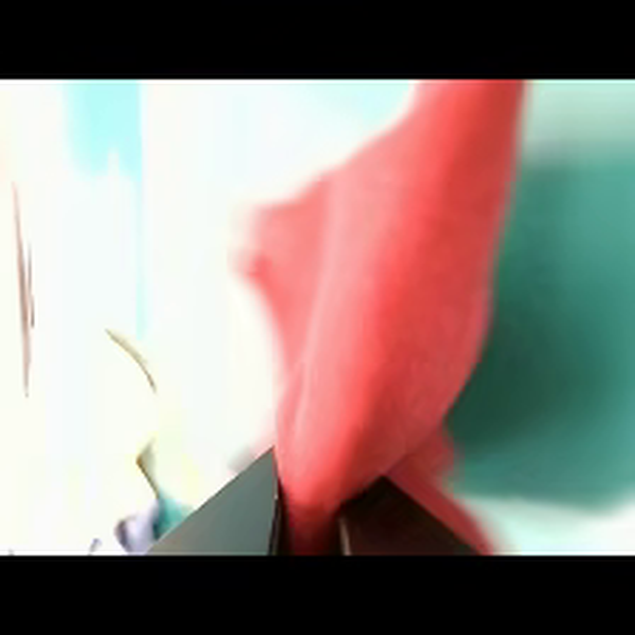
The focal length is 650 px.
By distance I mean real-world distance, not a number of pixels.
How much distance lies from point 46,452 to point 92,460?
2.86 inches

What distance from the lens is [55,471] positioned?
0.72m

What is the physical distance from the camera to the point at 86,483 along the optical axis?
69.1 cm

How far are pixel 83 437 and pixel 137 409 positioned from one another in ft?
0.32

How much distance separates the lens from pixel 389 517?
117 mm

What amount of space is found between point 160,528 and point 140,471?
0.200 ft

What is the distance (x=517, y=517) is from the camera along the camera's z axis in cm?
30.8

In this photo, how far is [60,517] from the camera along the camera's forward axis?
0.71 meters

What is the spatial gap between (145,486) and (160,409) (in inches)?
4.17

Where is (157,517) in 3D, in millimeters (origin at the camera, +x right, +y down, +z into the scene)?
(-120, 167, 660)

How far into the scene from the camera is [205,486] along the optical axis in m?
0.57

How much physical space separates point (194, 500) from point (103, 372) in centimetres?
16.9

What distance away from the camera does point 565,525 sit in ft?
0.95

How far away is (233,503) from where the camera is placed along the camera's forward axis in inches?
4.95

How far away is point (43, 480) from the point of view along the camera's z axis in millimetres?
728

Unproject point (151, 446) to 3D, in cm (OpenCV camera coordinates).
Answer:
(-12.1, 9.1, 63.3)

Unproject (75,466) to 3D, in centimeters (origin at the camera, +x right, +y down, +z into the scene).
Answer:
(-21.7, 12.3, 70.3)
